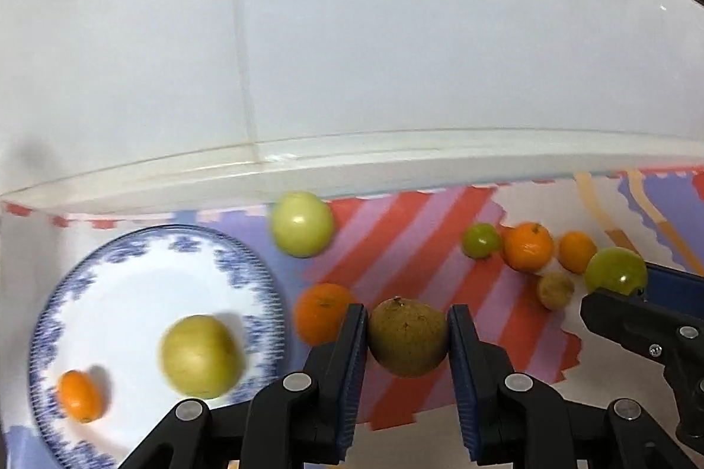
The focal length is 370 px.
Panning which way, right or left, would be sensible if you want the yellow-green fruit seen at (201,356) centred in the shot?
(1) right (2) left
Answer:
2
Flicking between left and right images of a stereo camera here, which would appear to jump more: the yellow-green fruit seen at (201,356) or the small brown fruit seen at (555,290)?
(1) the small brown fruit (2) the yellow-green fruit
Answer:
2
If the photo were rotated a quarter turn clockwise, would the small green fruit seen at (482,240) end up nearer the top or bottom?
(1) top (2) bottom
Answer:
2
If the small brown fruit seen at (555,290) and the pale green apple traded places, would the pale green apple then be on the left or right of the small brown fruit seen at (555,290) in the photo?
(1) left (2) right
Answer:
2
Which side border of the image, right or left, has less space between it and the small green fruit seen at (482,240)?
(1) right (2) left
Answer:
1
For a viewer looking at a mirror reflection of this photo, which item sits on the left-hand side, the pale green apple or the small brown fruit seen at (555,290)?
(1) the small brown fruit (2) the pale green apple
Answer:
1
